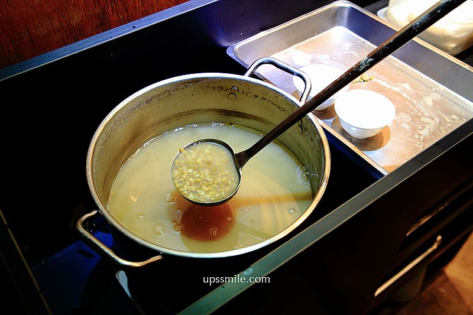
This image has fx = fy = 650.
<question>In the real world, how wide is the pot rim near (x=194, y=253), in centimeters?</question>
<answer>approximately 34.3 cm</answer>
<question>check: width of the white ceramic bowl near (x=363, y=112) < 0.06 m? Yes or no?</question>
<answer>no</answer>
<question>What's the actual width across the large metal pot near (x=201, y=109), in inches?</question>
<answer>approximately 15.7 in</answer>
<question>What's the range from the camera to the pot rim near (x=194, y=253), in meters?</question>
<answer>approximately 0.874 m</answer>
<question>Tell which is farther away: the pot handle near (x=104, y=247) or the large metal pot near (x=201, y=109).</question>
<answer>the large metal pot</answer>
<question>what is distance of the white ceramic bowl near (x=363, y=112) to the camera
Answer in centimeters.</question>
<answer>approximately 124.7 cm</answer>
